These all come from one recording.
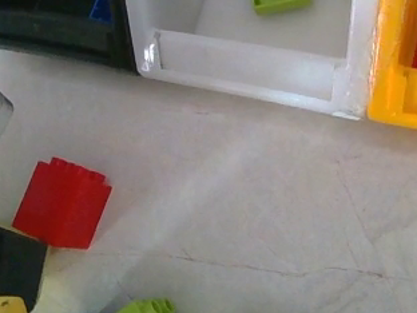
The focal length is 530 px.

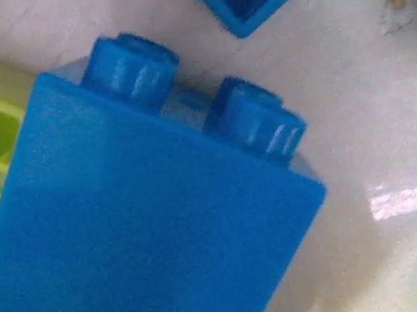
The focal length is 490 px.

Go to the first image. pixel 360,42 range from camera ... 21.5 cm
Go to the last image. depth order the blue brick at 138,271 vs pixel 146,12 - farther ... Pixel 146,12
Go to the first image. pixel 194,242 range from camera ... 28.4 cm
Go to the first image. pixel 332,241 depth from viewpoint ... 26.1 cm
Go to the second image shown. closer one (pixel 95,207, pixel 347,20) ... Pixel 95,207
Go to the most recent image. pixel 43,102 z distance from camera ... 4.7 cm
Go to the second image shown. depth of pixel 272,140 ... 5.2 cm
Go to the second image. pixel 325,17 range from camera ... 7.6 cm
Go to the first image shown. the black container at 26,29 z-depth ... 30.7 cm
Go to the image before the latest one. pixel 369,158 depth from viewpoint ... 26.2 cm
